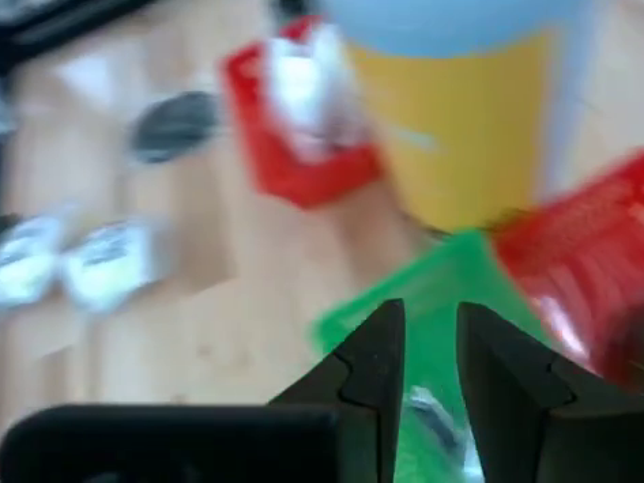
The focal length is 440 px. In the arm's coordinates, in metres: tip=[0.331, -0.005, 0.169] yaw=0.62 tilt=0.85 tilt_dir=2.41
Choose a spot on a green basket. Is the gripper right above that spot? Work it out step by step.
Green basket: at (456, 276)
Going straight down, the gripper lands at: (475, 402)
Error right in the image: about -0.004 m
Error up in the image: about 0.072 m
Image right, in the arm's axes = (cos(yaw), sin(yaw)) = (cos(0.62), sin(0.62)) = (0.814, 0.581)
Image up, in the arm's axes = (-sin(yaw), cos(yaw)) = (-0.581, 0.814)
Move = error right * image right + error up * image up = -0.004 * (0.814, 0.581) + 0.072 * (-0.581, 0.814) = (-0.045, 0.056) m
Target = tip + move = (0.331, -0.005) + (-0.045, 0.056) = (0.286, 0.051) m
Distance to move = sqrt((-0.045)^2 + 0.056^2) = 0.072 m
Lined up (within 0.02 m)? 0.072 >= 0.02, so no
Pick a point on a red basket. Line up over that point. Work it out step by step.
Red basket: at (308, 184)
Going straight down, the gripper lands at: (475, 402)
Error right in the image: about -0.103 m
Error up in the image: about 0.143 m
Image right, in the arm's axes = (cos(yaw), sin(yaw)) = (cos(0.62), sin(0.62)) = (0.814, 0.581)
Image up, in the arm's axes = (-sin(yaw), cos(yaw)) = (-0.581, 0.814)
Move = error right * image right + error up * image up = -0.103 * (0.814, 0.581) + 0.143 * (-0.581, 0.814) = (-0.167, 0.057) m
Target = tip + move = (0.331, -0.005) + (-0.167, 0.057) = (0.164, 0.052) m
Distance to move = sqrt((-0.167)^2 + 0.057^2) = 0.176 m
Lined up before moving (within 0.02 m)? 0.176 >= 0.02, so no
